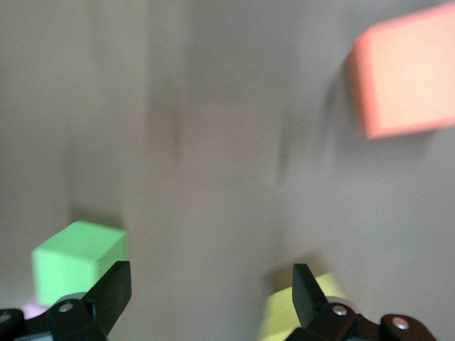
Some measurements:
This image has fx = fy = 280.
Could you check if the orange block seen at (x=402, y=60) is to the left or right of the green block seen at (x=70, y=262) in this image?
right
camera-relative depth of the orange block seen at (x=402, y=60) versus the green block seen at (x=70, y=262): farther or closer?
closer
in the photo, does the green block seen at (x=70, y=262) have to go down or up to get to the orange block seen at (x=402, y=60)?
up
